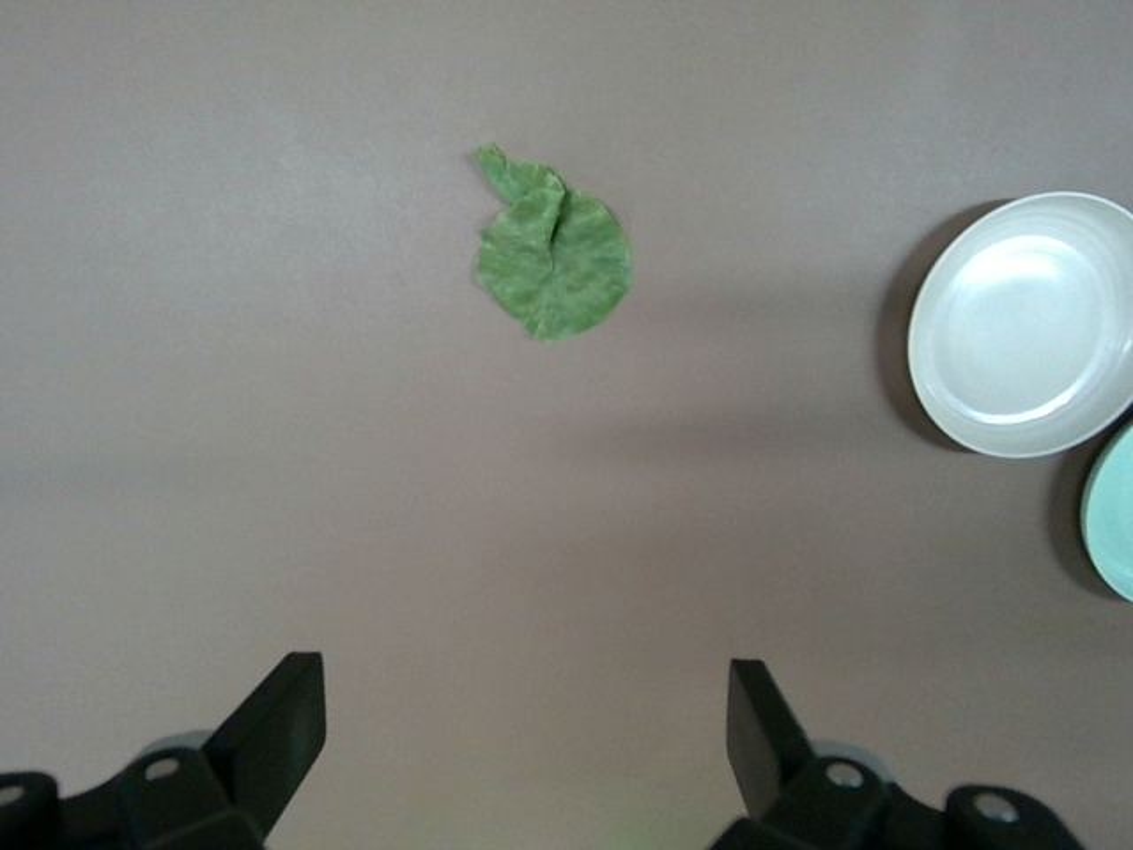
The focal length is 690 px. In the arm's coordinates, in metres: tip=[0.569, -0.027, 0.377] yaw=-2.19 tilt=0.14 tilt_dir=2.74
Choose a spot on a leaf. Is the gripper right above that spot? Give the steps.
Leaf: pixel (553, 261)
Spot straight below the gripper: (543, 405)
Gap right in the picture ≈ 0.011 m
Gap up in the picture ≈ 0.109 m
Picture right, in the arm's axes = (cos(yaw), sin(yaw)) = (cos(-2.19), sin(-2.19)) = (-0.580, -0.814)
Picture up, in the arm's axes = (-sin(yaw), cos(yaw)) = (0.814, -0.580)
Move = gap right · picture right + gap up · picture up = 0.011 · (-0.580, -0.814) + 0.109 · (0.814, -0.580) = (0.082, -0.072) m
New position = tip + move = (0.569, -0.027) + (0.082, -0.072) = (0.651, -0.099) m
Length of the move = √(0.082² + (-0.072)²) = 0.109 m
Lined up (within 0.02 m)? 0.109 ≥ 0.02, so no
